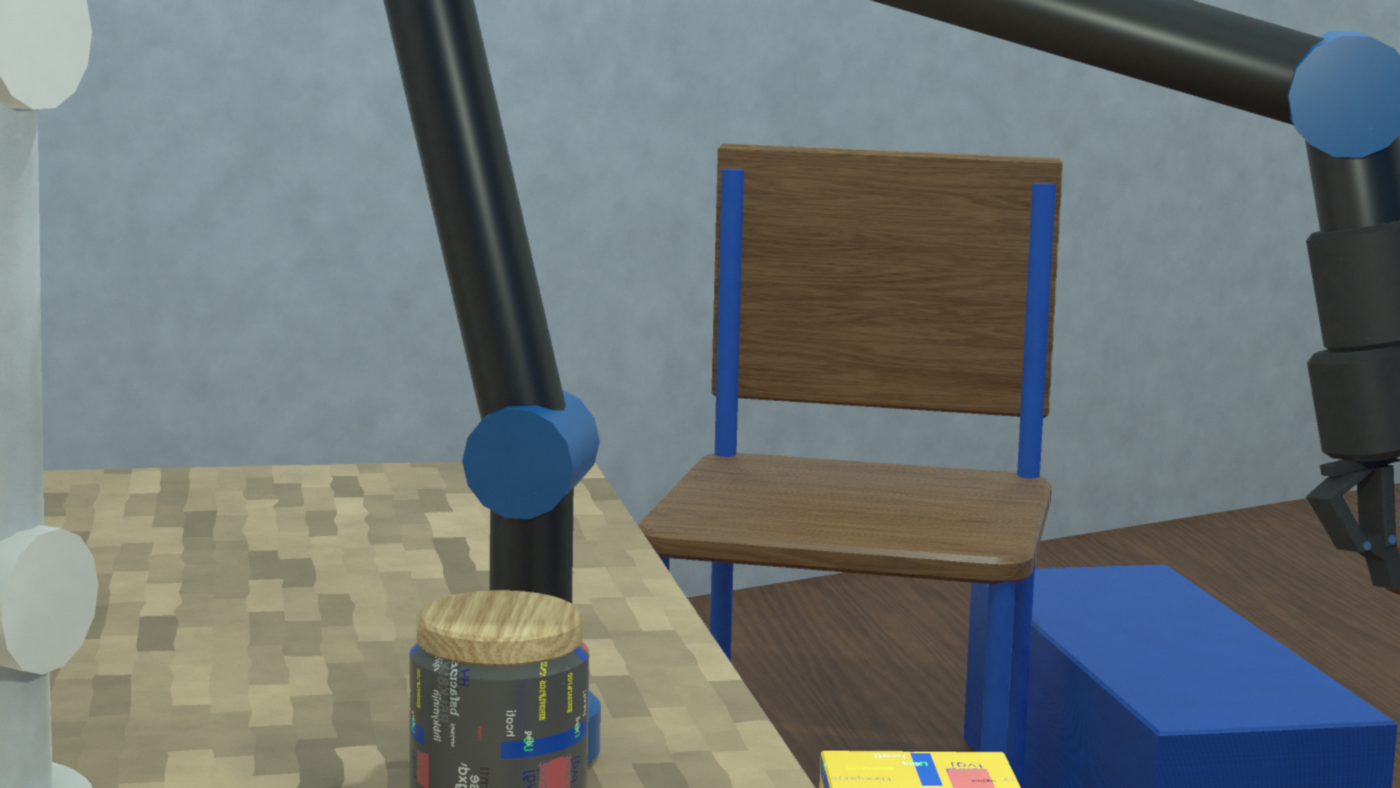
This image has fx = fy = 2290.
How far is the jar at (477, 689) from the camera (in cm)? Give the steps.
Real size ≈ 8.7 cm
Edges: (409, 689), (588, 689)
Size in the image = 588 - 409 = 179 px
Distance = focal length * real size / size in the image = 2290 * 8.7 / 179 = 111.3 cm
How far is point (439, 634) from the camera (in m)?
1.097
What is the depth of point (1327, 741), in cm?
257.3
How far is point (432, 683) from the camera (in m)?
1.100
